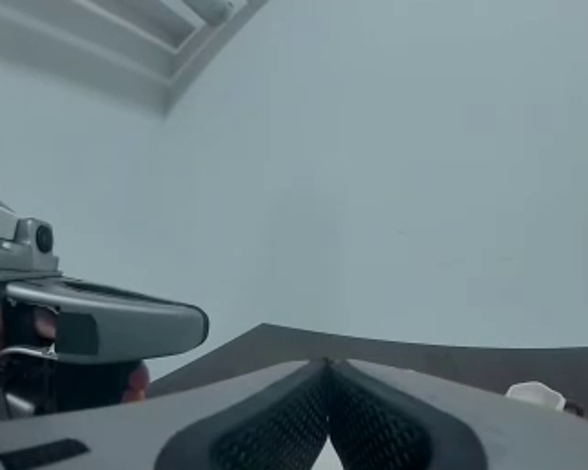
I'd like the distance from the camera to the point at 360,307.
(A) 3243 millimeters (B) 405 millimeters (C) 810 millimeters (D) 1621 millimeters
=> C
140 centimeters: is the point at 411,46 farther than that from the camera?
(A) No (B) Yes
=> A
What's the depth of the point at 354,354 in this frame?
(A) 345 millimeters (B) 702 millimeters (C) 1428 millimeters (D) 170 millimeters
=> B
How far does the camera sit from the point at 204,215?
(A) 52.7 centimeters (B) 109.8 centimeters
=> B
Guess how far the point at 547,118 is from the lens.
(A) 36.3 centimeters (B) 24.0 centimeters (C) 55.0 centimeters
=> C
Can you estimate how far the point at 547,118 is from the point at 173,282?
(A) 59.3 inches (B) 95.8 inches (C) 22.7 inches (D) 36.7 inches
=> A
